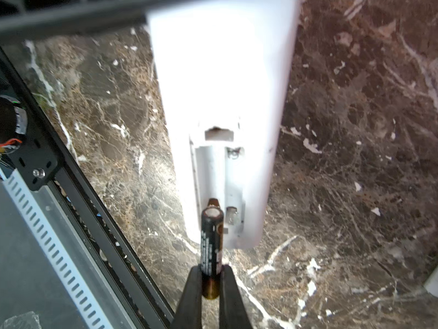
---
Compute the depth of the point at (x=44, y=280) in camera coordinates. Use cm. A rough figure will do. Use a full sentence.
The camera sees the point at (x=44, y=280) at a depth of 26 cm.

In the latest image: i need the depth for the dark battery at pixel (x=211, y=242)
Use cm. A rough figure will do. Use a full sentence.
Along the camera's viewing axis, the dark battery at pixel (x=211, y=242) is 8 cm out.

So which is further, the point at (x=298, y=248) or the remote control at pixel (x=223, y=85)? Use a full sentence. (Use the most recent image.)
Ranking the point at (x=298, y=248) and the remote control at pixel (x=223, y=85) by depth, the farther comes out as the point at (x=298, y=248).

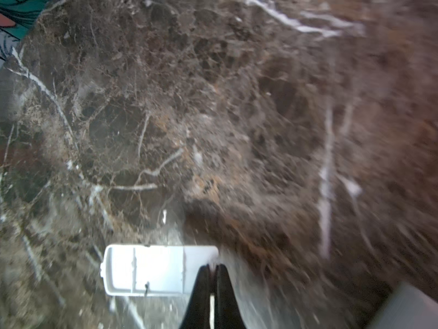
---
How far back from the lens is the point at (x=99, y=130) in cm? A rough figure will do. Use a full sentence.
The photo places the point at (x=99, y=130) at a depth of 17 cm.

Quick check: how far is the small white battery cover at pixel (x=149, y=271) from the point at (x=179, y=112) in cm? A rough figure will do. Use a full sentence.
Taking depth into account, the small white battery cover at pixel (x=149, y=271) and the point at (x=179, y=112) are 11 cm apart.

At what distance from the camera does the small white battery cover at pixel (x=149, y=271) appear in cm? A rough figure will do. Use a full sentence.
The distance from the camera to the small white battery cover at pixel (x=149, y=271) is 9 cm.

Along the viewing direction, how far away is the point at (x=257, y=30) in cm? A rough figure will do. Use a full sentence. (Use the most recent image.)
Seen from the camera, the point at (x=257, y=30) lies at a depth of 14 cm.

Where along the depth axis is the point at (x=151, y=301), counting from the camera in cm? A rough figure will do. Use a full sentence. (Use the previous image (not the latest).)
Judging by eye, the point at (x=151, y=301) is 24 cm from the camera.

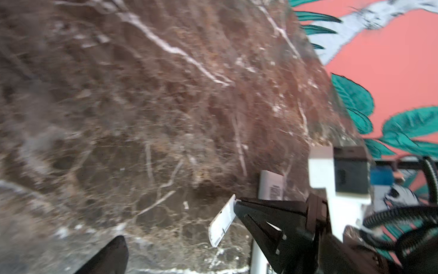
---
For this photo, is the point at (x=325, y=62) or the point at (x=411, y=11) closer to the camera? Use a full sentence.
Measured from the camera, the closer of the point at (x=325, y=62) and the point at (x=411, y=11) is the point at (x=411, y=11).

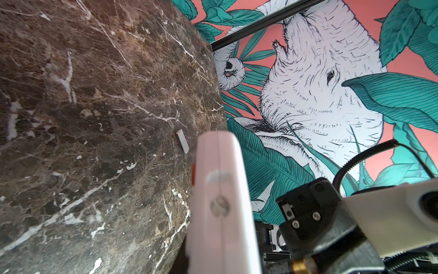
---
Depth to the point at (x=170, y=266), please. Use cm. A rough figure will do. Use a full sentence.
Looking through the camera, the point at (x=170, y=266) is about 6 cm away.

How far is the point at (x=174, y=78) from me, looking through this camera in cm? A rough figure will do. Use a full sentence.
The distance from the camera to the point at (x=174, y=78) is 46 cm.

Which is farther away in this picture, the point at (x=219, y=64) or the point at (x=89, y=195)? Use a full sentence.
Between the point at (x=219, y=64) and the point at (x=89, y=195), the object deeper in the scene is the point at (x=219, y=64).

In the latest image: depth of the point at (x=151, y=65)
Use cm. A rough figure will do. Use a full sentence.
The camera is separated from the point at (x=151, y=65) by 38 cm.

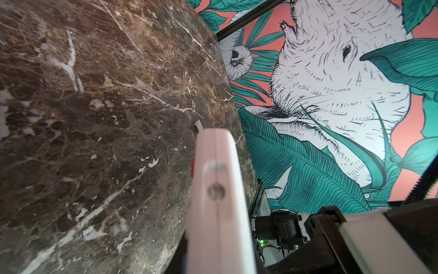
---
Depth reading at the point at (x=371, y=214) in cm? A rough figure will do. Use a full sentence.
From where the picture was taken, the point at (x=371, y=214) is about 9 cm away.

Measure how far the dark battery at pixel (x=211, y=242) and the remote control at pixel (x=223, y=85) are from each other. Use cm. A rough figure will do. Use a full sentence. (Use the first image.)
A string stretched from the dark battery at pixel (x=211, y=242) to the remote control at pixel (x=223, y=85) would measure 6 cm.

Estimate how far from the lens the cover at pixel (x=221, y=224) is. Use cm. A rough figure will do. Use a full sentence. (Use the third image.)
The cover at pixel (x=221, y=224) is at a depth of 22 cm.

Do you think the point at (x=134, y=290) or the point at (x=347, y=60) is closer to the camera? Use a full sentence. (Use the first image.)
When the point at (x=134, y=290) and the point at (x=347, y=60) are compared by distance to the camera, the closer is the point at (x=347, y=60).

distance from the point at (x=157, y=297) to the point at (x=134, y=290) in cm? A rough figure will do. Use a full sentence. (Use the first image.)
Taking depth into account, the point at (x=157, y=297) and the point at (x=134, y=290) are 4 cm apart.

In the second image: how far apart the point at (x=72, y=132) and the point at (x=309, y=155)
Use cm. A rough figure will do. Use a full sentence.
The segment joining the point at (x=72, y=132) and the point at (x=309, y=155) has a length of 21 cm.

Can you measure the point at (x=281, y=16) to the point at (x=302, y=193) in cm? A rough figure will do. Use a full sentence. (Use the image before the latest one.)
Taking depth into account, the point at (x=281, y=16) and the point at (x=302, y=193) are 82 cm apart.

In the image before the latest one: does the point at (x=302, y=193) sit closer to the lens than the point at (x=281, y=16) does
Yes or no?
Yes

